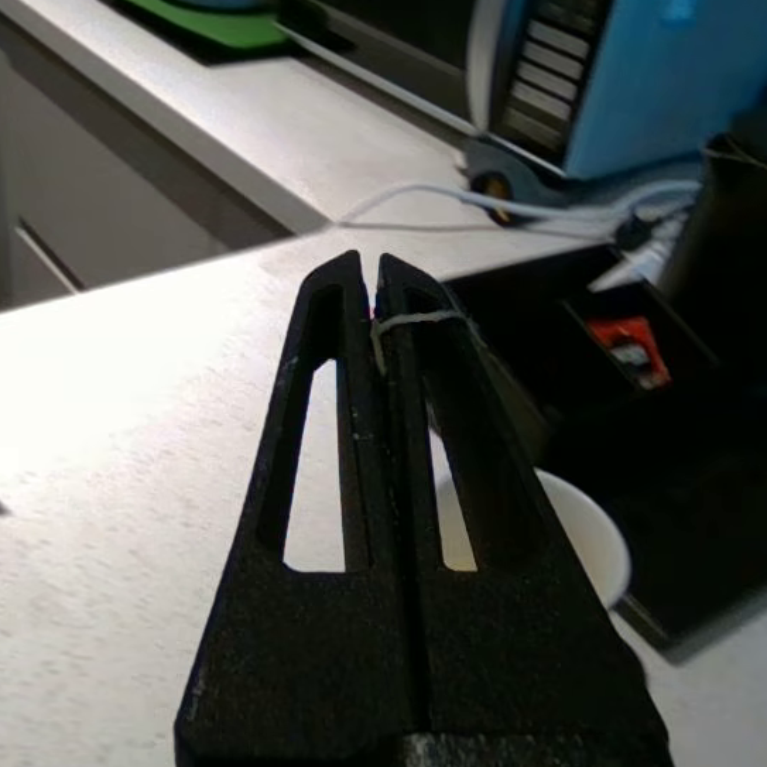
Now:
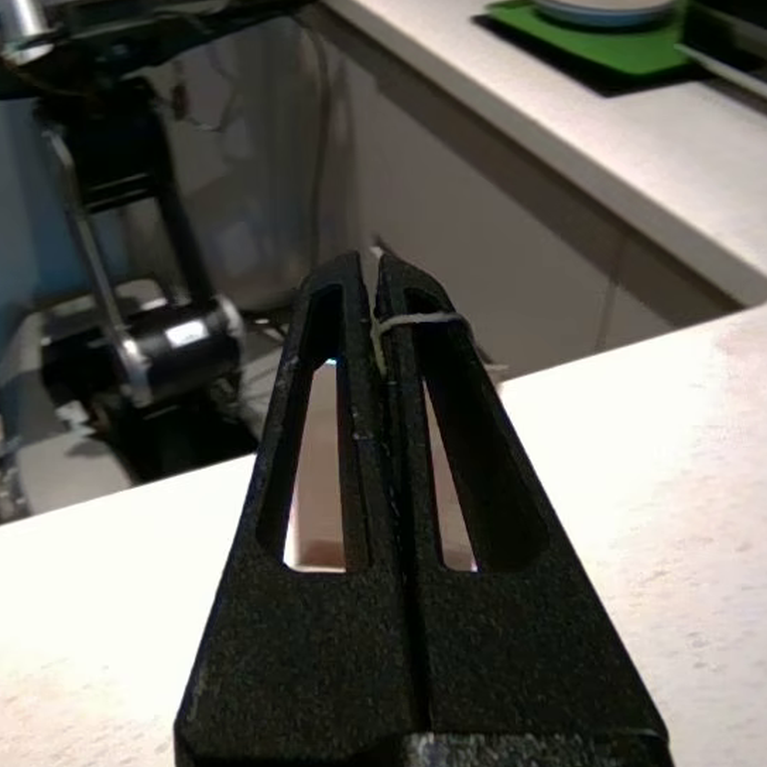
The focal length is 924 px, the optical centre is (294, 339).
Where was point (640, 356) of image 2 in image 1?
[189, 278]
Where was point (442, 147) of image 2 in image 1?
[68, 120]
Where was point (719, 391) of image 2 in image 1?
[254, 304]
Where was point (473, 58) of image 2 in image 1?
[89, 29]
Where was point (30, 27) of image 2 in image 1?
out of view
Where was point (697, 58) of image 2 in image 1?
[292, 36]
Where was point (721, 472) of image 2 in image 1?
[242, 368]
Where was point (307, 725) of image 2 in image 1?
on the gripper
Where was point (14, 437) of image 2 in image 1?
out of view
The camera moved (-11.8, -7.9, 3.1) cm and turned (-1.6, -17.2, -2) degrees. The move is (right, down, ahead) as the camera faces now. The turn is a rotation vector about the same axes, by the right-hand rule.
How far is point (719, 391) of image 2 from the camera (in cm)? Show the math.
Match in image 1: (254, 304)
Lens distortion: small
Without the rotation = (254, 304) rotated by (1.6, 17.2, 2) degrees = (539, 280)
Disparity in x = 539 − 719 = -180 px
Pixels from centre = 539 − 294 = 245 px
Depth = (focal length × move right − pixels from centre × move ahead) ÷ disparity = (924 × (-11.8) − 245 × 3.1) ÷ (-180) = (-10903.2 − 759.5) ÷ (-180) = -11662.7 ÷ (-180) = 64.8 cm
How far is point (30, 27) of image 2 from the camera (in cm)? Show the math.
Match in image 1: out of view, so can't triangulate
Depth by eye ≈ 125.2 cm
